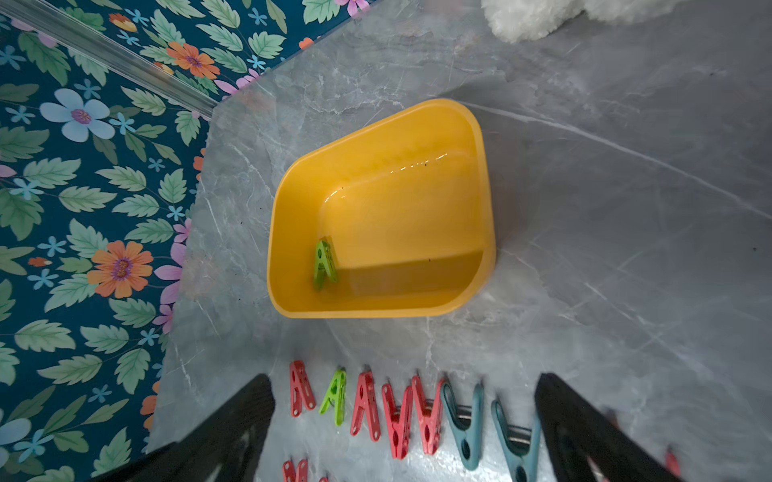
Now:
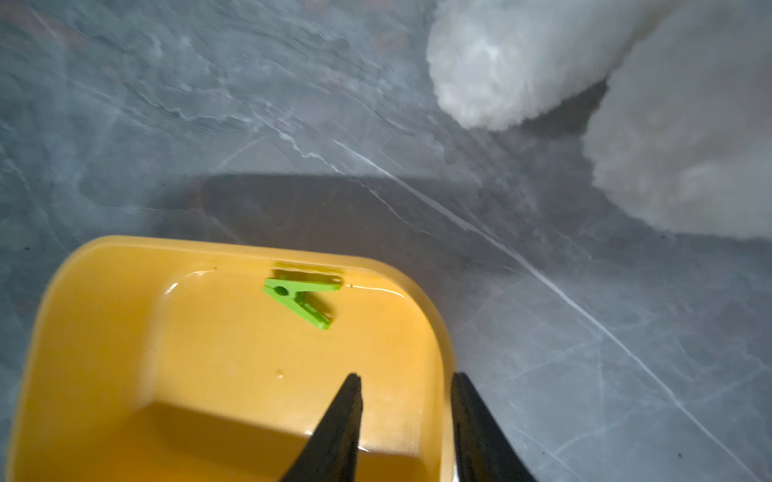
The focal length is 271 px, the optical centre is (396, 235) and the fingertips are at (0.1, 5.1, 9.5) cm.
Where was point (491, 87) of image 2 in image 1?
[523, 0]
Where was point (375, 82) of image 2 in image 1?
[452, 49]
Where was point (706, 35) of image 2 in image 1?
out of view
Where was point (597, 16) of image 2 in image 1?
out of view
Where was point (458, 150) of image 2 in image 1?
[516, 70]
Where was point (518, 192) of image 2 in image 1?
[567, 83]
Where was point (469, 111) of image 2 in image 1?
[512, 26]
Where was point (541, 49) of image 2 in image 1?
out of view
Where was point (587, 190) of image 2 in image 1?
[630, 61]
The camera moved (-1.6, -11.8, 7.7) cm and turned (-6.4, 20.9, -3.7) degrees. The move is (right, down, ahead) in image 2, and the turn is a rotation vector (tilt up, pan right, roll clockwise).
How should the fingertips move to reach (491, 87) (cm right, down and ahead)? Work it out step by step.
Same point in image 1: (523, 0)
Lens distortion: small, but non-square pixels can throw off triangulation
Depth by eye ≈ 13.0 cm
Right of the camera ≈ 4.6 cm
Down from the camera ≈ -6.6 cm
From the fingertips = (right, down, depth) - fingertips = (4.6, -6.6, 13.0) - (0.1, 5.1, 9.5) = (4.5, -11.7, 3.5) cm
Would closing now pinch that exact spot? no
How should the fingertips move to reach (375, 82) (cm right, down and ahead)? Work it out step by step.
Same point in image 1: (452, 49)
Lens distortion: small, but non-square pixels can throw off triangulation
Depth by eye ≈ 21.2 cm
Right of the camera ≈ -1.7 cm
Down from the camera ≈ -11.1 cm
From the fingertips = (right, down, depth) - fingertips = (-1.7, -11.1, 21.2) - (0.1, 5.1, 9.5) = (-1.8, -16.2, 11.7) cm
Would closing now pinch that exact spot? no
